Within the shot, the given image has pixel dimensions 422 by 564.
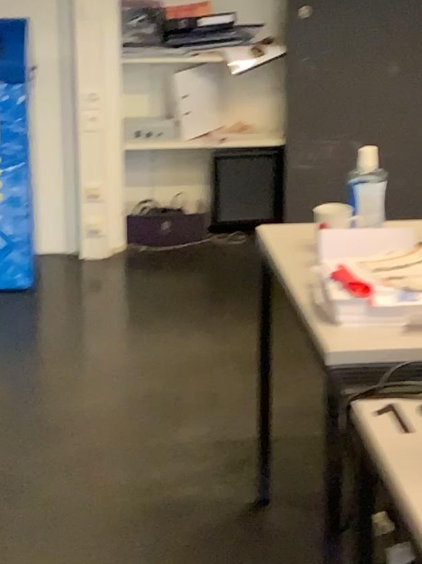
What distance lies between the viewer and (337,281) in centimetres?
213

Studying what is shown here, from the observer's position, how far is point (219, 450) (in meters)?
3.14

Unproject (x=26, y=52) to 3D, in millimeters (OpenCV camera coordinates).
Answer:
(-765, -948, 4427)

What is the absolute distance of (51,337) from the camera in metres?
3.94

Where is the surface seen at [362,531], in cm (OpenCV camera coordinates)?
(27, 44, 198)

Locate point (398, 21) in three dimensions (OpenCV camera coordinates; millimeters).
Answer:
(834, -1152, 4736)

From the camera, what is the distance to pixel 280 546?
8.85ft

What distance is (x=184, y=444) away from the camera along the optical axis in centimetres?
317

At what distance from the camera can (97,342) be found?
3902 millimetres

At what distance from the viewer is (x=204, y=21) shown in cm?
473

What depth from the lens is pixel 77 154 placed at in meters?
4.65

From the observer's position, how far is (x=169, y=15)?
15.5ft
